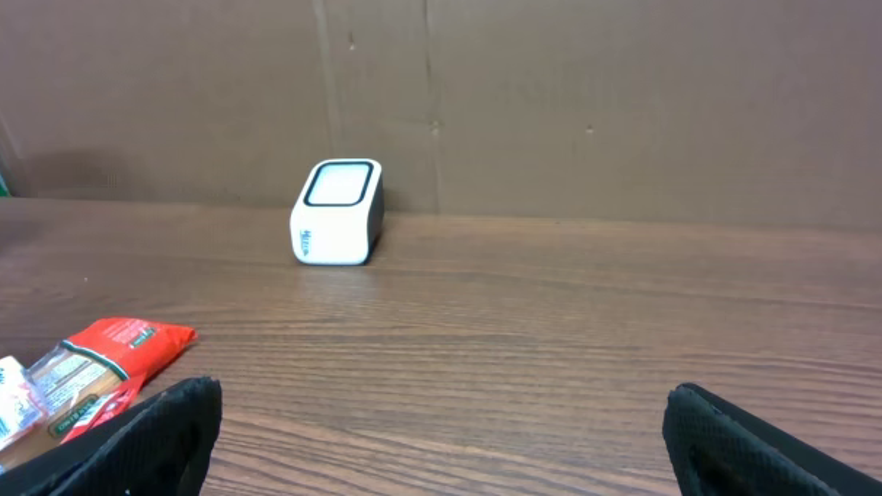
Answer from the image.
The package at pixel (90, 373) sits 36 centimetres from the gripper's fingertips.
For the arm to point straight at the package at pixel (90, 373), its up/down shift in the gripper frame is 16 centimetres down.
